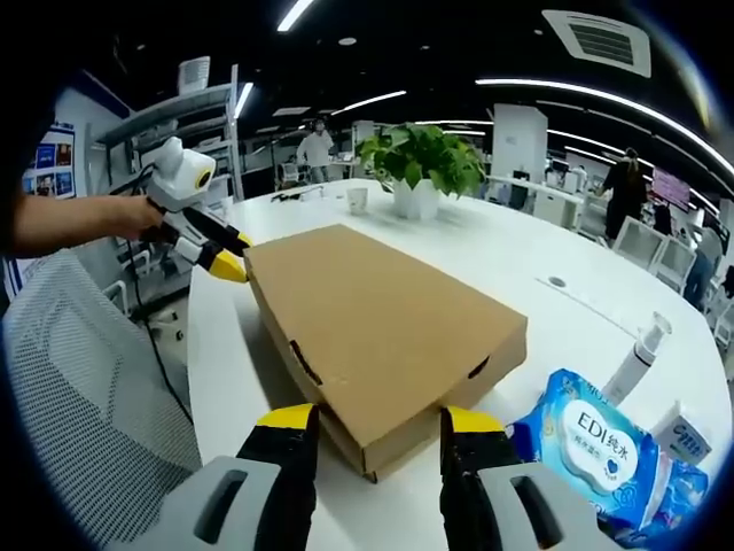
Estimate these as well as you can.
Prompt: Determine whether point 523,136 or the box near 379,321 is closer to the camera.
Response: Looks like the box near 379,321.

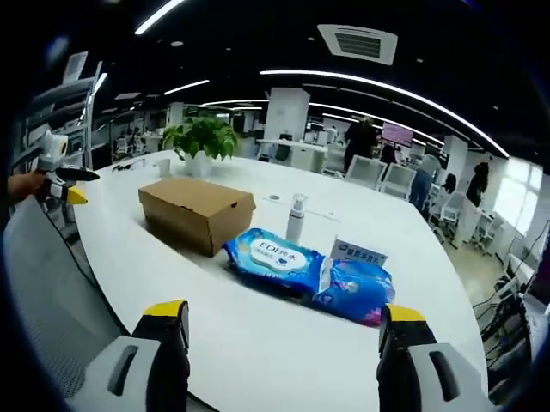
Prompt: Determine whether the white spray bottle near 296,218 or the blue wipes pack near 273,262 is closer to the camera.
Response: Looks like the blue wipes pack.

